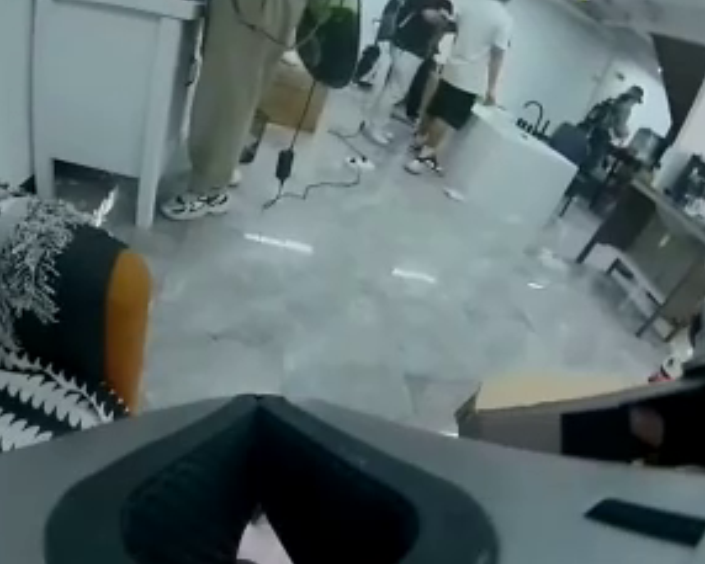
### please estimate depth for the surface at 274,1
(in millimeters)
The distance between the lens and the surface at 274,1 is 859 millimeters.

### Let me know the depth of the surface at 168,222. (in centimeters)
From the lens, the surface at 168,222 is about 127.3 centimeters away.

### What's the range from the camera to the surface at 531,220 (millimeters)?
The estimated depth of the surface at 531,220 from the camera is 2985 millimeters.

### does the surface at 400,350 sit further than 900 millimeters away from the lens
yes

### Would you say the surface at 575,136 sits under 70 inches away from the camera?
no

